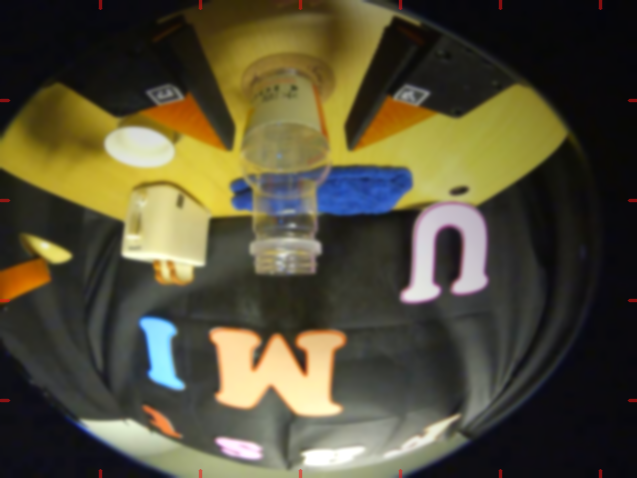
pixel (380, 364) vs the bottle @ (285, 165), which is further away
Pixel (380, 364) is deeper.
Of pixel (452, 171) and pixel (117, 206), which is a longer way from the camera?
Pixel (117, 206) is the more distant one.
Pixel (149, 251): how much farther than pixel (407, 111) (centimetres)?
My estimate is 18.6 cm.
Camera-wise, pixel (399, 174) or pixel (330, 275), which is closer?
Pixel (399, 174) is closest.
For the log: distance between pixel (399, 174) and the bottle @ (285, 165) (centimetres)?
Just about 27.9 cm.
